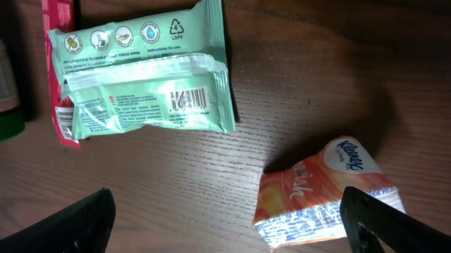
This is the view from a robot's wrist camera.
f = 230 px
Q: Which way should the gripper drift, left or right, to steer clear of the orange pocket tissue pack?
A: left
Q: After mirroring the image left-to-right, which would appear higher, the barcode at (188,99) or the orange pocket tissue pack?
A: the barcode
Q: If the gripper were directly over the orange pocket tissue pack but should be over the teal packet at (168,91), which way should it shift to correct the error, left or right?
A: left
